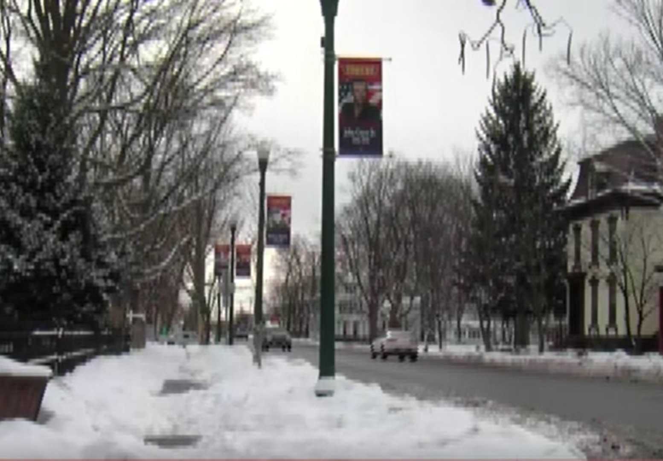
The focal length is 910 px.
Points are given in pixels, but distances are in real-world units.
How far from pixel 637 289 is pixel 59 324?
37264 mm

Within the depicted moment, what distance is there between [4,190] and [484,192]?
35497 mm

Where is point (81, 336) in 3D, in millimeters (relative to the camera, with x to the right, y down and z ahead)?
(-6062, 2558, 22141)

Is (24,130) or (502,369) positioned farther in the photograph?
(502,369)

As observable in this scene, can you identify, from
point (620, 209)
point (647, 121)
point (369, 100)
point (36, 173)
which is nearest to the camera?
point (369, 100)

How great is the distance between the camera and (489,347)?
54.1 m

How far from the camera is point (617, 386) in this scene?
81.1ft

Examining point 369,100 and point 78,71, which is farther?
point 78,71

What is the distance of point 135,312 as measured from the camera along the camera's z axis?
48.4m

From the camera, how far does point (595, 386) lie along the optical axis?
2442 cm

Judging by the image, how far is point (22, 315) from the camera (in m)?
19.1

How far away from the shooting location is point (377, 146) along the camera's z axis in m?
15.0

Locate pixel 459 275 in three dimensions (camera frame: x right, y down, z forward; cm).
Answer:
(790, 281, 5653)

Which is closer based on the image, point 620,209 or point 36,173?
point 36,173

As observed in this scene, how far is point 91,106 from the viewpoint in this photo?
27172 mm

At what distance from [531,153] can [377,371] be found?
2388cm

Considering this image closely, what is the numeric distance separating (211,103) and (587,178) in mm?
30612

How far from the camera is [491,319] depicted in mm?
68500

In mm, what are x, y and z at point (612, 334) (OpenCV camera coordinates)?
(15634, 5772, 50781)

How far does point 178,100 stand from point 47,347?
14.9 meters

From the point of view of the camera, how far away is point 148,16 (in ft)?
88.9

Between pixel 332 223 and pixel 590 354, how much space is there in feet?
98.9

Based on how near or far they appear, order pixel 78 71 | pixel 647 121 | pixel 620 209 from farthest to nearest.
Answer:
pixel 620 209 > pixel 647 121 > pixel 78 71
